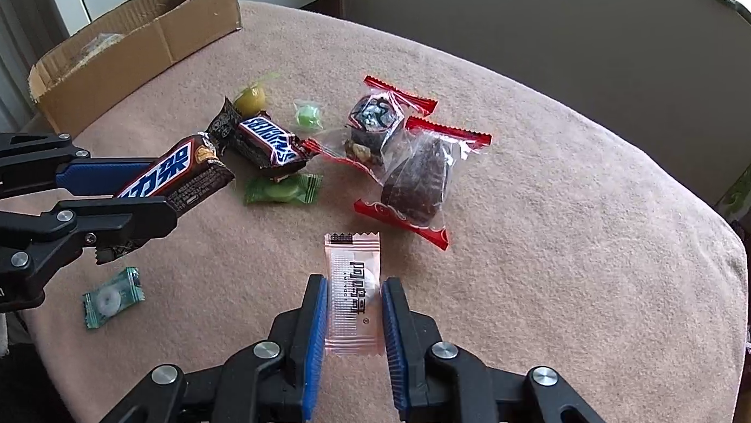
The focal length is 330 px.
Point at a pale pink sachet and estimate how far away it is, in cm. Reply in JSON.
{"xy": [354, 299], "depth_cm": 12.0}
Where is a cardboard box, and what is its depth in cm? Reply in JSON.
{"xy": [132, 49], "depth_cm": 25.4}
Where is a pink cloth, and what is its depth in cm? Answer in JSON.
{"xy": [538, 238], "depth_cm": 17.7}
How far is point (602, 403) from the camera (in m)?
0.114
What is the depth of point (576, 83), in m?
0.558
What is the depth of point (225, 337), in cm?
15.0
